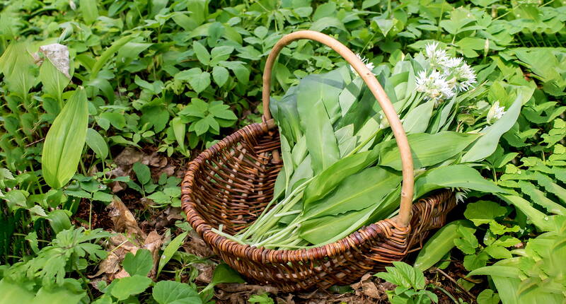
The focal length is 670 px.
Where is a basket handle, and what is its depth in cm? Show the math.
Position in the image: (373, 90)
Opposite edges: (287, 34), (413, 186)
Size in the image = sqrt((413 - 287)^2 + (186 - 34)^2) = 197 px
Real size: about 18.6 cm
Depth = focal length * real size / size in the image = 670 * 18.6 / 197 = 63.3 cm
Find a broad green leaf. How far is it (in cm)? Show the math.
Position in the image: (66, 141)
Opposite edges: (52, 186), (82, 88)
Size in the image = sqrt((82 - 52)^2 + (186 - 88)^2) = 102 px
Real size: about 11.3 cm
Depth = focal length * real size / size in the image = 670 * 11.3 / 102 = 74.2 cm
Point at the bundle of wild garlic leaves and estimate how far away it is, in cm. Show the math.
Position in the image: (368, 151)
Opposite edges: (215, 230), (521, 83)
Size in the image = sqrt((521 - 215)^2 + (230 - 83)^2) = 339 px
Real size: about 36.3 cm
Depth = focal length * real size / size in the image = 670 * 36.3 / 339 = 71.7 cm
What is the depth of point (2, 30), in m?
0.883
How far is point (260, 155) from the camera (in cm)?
81.5
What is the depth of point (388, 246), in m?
0.647
